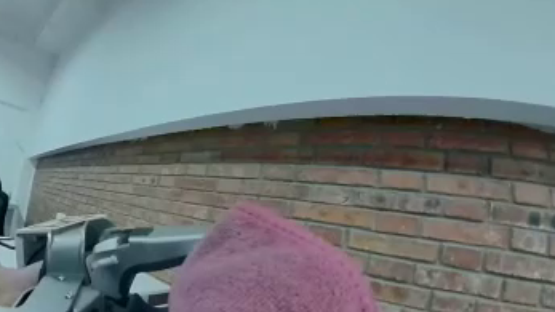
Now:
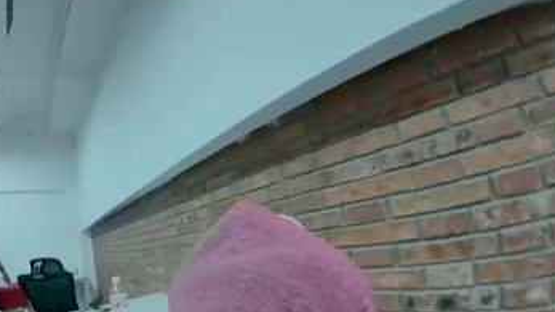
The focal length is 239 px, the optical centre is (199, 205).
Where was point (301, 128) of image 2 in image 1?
[296, 139]
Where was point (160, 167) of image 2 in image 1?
[143, 121]
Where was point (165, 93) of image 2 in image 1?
[177, 52]
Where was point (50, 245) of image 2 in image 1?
out of view
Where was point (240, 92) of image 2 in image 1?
[256, 82]
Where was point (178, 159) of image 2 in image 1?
[165, 120]
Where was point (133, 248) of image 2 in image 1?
[79, 193]
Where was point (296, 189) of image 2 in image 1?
[270, 191]
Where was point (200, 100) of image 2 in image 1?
[212, 73]
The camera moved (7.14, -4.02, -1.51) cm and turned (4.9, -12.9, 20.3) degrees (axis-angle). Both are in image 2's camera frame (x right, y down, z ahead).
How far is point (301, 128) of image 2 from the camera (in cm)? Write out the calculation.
Same point in image 1: (296, 139)
Lens distortion: too large to triangulate
Estimated depth: about 69.4 cm
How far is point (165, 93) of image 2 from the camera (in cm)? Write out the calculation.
Same point in image 1: (177, 52)
Lens distortion: too large to triangulate
Estimated depth: about 111.6 cm
